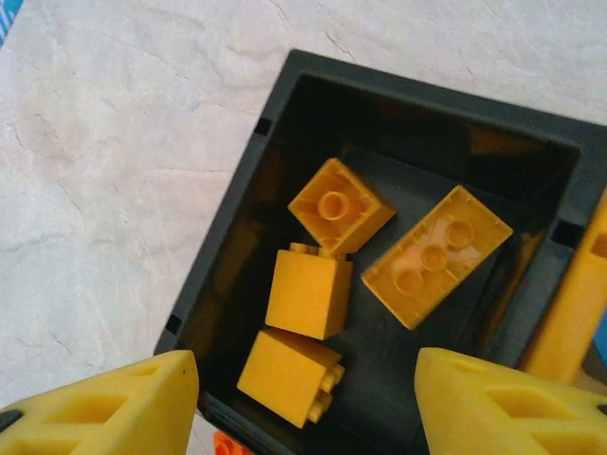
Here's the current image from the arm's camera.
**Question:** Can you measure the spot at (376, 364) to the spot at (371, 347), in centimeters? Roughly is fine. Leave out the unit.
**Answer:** 1

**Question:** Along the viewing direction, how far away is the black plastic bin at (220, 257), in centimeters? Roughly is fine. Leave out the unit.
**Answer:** 15

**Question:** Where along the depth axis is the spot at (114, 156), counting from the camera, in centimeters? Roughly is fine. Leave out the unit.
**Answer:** 29

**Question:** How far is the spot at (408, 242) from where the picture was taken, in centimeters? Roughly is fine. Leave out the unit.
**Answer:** 17

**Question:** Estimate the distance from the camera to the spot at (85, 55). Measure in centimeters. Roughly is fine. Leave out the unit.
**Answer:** 32

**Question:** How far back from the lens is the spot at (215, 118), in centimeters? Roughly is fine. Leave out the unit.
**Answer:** 26

